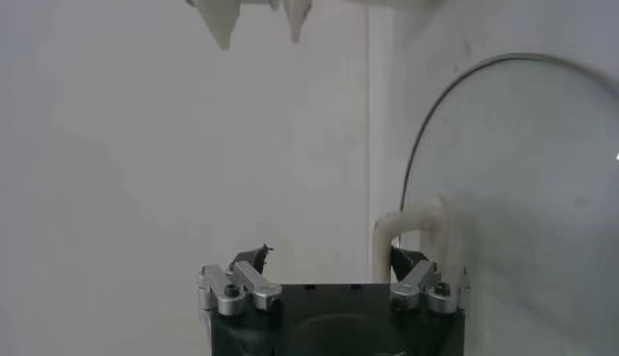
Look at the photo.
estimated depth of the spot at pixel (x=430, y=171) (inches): 11.6
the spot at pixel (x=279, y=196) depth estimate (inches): 20.7
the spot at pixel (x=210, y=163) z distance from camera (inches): 20.4
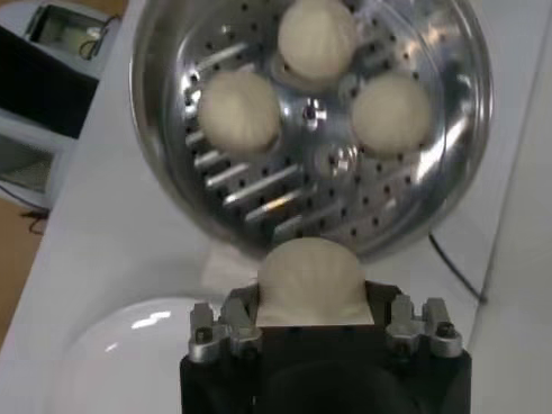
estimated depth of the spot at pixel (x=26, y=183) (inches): 43.0
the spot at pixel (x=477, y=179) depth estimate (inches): 20.4
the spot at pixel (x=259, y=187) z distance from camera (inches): 14.3
